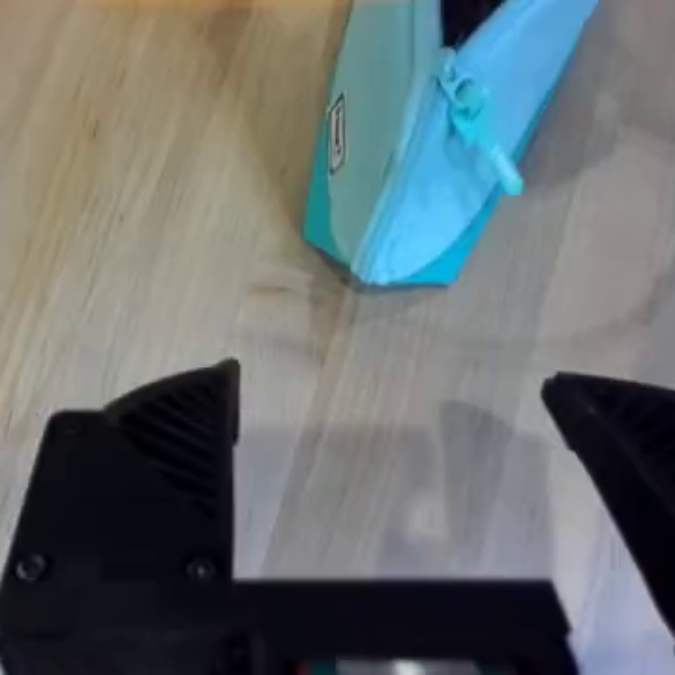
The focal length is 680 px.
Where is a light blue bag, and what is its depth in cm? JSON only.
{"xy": [435, 105], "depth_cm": 25.4}
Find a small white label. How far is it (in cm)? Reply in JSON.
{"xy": [340, 104], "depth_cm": 30.9}
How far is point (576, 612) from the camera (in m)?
0.304
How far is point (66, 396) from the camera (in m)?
0.330
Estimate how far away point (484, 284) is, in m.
0.336
